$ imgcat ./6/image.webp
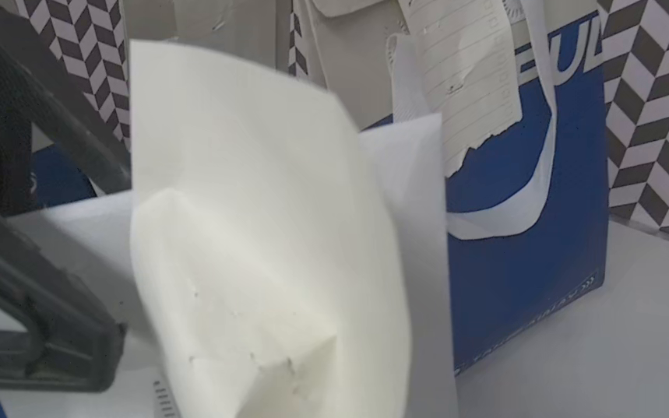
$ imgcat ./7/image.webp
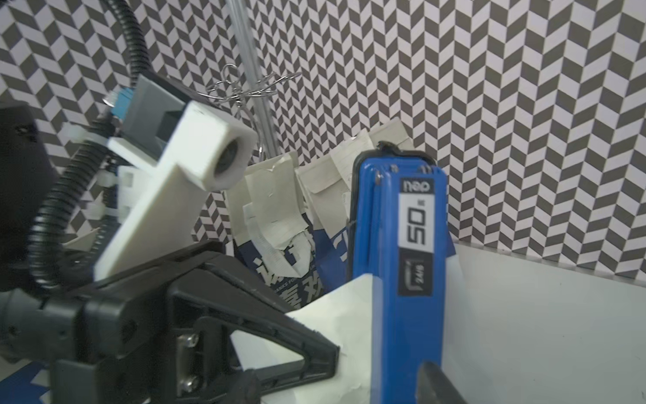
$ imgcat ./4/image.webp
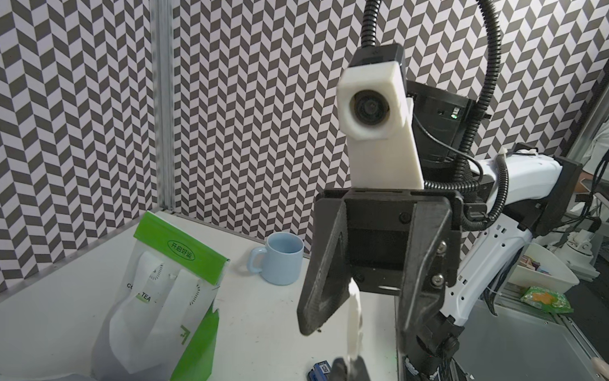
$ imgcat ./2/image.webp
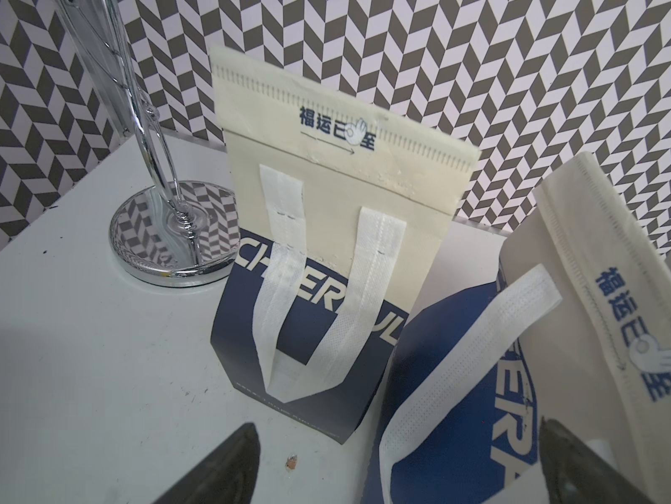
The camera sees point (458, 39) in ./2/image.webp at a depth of 335 mm.
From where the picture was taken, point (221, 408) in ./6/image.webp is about 84 mm away.
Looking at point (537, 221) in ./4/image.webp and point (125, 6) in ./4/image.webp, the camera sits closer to point (537, 221) in ./4/image.webp.
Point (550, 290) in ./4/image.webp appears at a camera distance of 737 mm.
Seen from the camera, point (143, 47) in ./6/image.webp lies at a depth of 94 mm.
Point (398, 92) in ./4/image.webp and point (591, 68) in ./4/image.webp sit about 668 mm from each other.
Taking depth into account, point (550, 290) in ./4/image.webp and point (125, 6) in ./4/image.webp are 1275 mm apart.
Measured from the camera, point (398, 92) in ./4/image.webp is 147 mm away.
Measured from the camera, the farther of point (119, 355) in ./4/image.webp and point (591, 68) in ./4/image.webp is point (591, 68) in ./4/image.webp.
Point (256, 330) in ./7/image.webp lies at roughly 129 mm from the camera.
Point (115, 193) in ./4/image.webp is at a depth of 716 mm.
